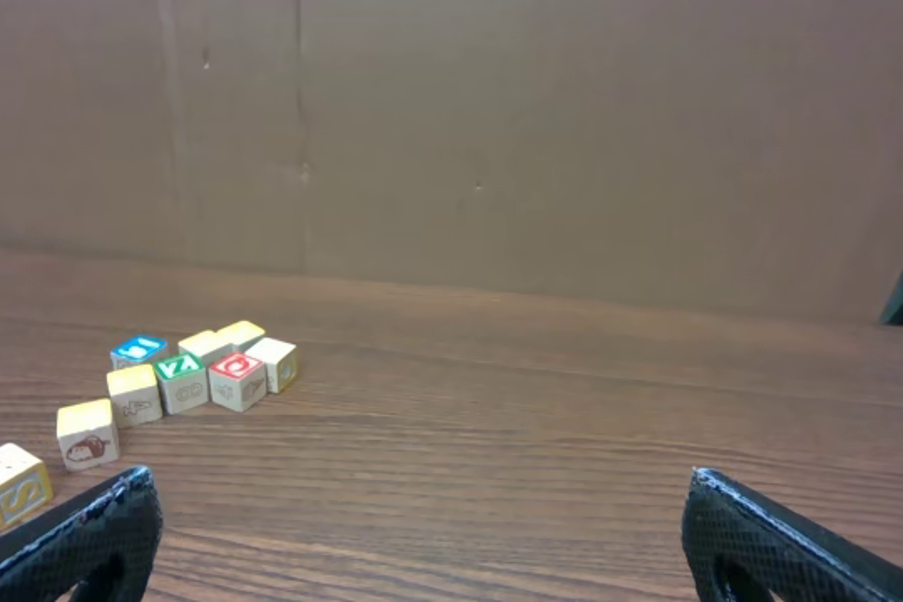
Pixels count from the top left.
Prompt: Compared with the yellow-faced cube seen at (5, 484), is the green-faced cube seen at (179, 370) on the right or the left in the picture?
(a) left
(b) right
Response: (b)

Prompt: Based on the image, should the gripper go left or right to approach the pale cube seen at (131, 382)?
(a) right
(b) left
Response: (b)

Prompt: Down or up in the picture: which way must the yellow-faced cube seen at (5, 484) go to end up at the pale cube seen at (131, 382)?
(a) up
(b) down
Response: (a)

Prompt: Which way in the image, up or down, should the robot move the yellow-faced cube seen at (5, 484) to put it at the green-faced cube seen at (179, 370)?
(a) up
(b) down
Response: (a)

